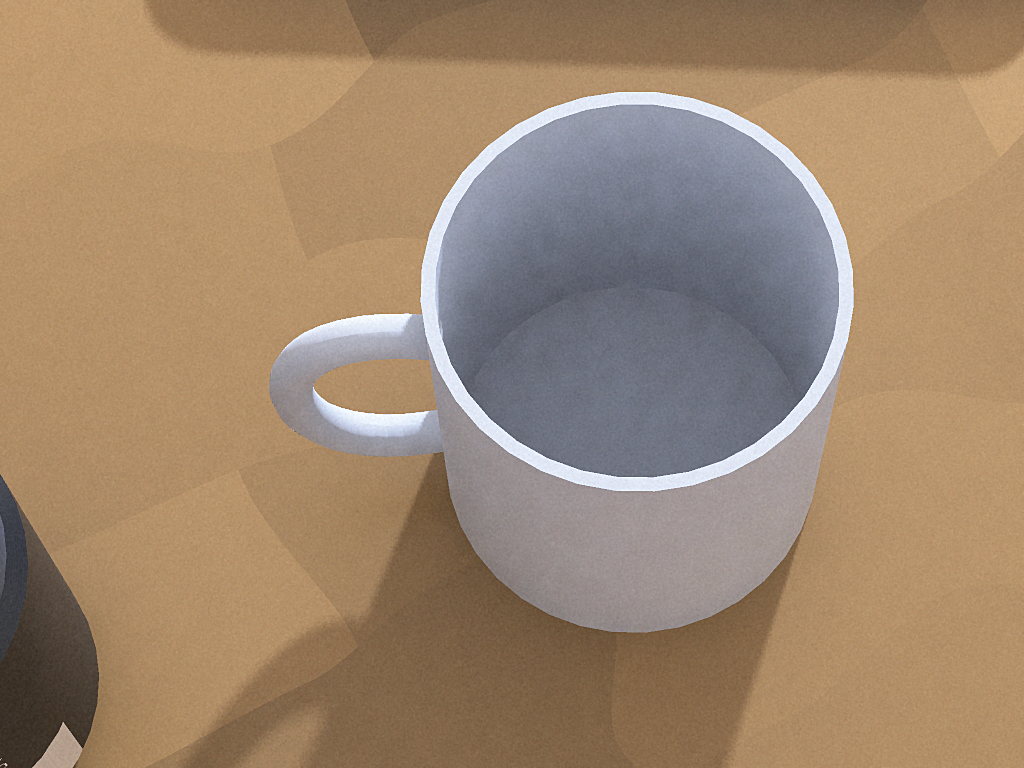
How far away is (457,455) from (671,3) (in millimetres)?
166

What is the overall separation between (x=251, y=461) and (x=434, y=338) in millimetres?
118

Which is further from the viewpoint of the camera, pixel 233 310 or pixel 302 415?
pixel 233 310

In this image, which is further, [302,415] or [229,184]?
[229,184]

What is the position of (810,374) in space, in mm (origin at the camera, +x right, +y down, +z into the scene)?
(69, -2, 664)

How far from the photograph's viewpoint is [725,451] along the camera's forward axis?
0.690 meters

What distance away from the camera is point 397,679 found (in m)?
0.676

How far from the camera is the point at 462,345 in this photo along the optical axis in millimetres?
667

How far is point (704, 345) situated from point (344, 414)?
0.096 m

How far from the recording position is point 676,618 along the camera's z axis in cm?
67.1

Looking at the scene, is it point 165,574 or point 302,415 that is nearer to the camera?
point 302,415

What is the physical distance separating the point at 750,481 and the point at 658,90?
0.166 metres

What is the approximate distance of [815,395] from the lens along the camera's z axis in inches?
23.07

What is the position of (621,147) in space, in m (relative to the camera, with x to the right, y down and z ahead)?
(0.024, -0.052, 0.631)

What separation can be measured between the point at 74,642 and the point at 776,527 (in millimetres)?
160

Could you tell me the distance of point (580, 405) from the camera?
2.280 feet

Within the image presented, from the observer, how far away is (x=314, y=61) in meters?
0.735

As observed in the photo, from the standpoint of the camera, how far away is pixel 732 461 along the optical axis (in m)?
0.581

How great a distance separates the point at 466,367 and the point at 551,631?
2.60 inches

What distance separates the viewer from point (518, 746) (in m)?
0.670

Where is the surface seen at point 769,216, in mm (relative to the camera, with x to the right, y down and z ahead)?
(57, -37, 634)
